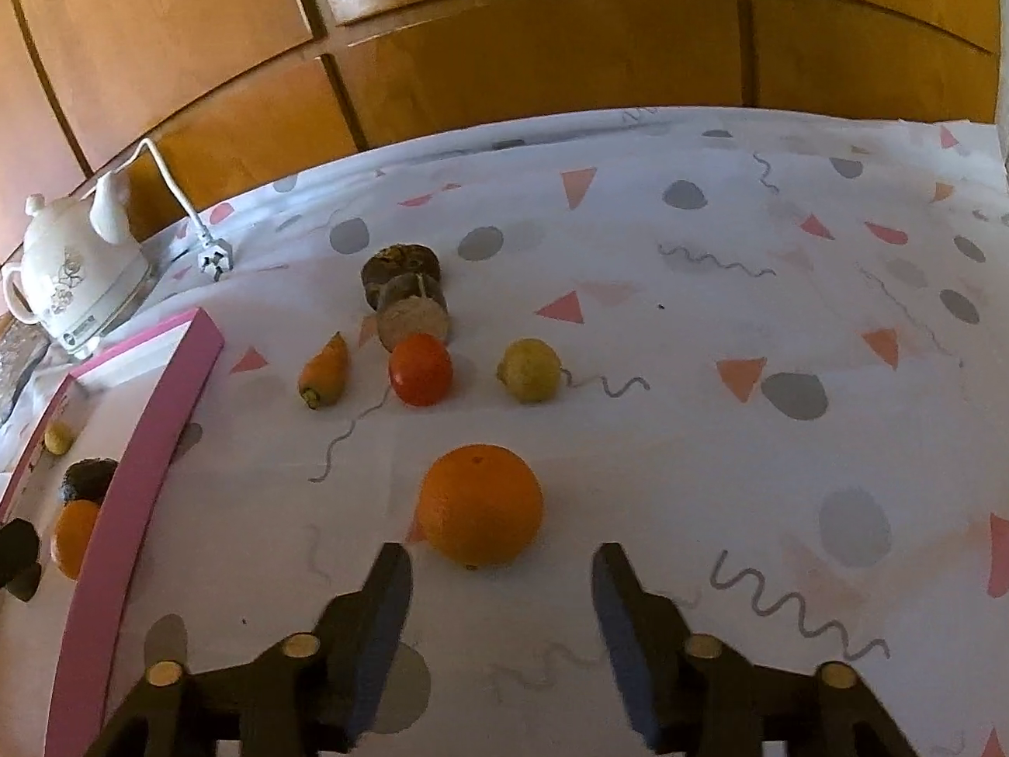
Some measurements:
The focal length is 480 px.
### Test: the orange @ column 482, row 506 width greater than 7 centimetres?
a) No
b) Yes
a

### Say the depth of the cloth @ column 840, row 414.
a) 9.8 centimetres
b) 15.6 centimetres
b

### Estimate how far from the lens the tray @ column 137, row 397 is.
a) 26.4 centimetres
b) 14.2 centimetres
a

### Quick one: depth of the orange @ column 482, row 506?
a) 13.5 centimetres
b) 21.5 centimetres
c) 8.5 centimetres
a

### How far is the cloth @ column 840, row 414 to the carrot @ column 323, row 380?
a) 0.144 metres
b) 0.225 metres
b

